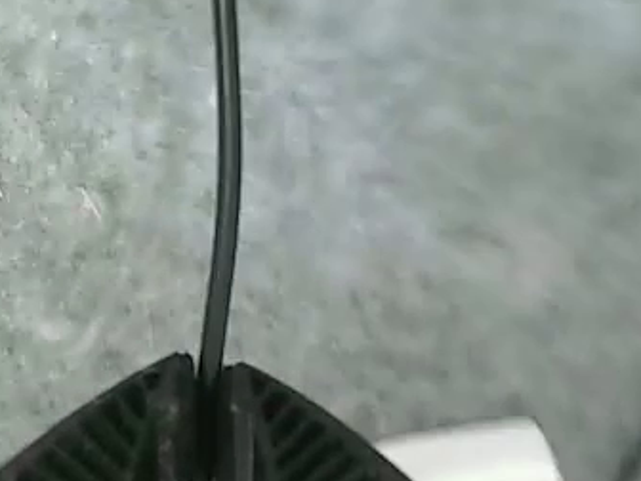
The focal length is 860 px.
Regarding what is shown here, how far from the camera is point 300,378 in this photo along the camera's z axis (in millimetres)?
210

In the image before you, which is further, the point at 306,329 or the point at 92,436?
the point at 306,329

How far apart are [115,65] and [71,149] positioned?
22 mm

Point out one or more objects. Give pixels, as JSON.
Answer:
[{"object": "thin black cord", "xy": [229, 86]}]

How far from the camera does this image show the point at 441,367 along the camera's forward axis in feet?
0.687

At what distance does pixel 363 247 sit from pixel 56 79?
7.5 cm

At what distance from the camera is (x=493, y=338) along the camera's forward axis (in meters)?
0.206

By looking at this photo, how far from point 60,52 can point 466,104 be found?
83mm

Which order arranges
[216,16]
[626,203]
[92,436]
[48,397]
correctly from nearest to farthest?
[92,436] → [216,16] → [626,203] → [48,397]

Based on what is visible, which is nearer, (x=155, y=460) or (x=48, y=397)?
(x=155, y=460)

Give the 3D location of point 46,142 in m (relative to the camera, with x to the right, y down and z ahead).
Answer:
(-0.058, -0.021, 0.181)

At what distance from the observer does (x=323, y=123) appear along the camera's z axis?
18.0 cm

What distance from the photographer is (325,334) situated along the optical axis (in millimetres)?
205

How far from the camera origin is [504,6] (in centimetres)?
16.9

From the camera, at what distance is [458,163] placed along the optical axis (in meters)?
0.185

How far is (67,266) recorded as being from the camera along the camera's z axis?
7.68 inches

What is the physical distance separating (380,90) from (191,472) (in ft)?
0.294

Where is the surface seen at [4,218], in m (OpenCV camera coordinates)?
(-0.071, -0.005, 0.190)
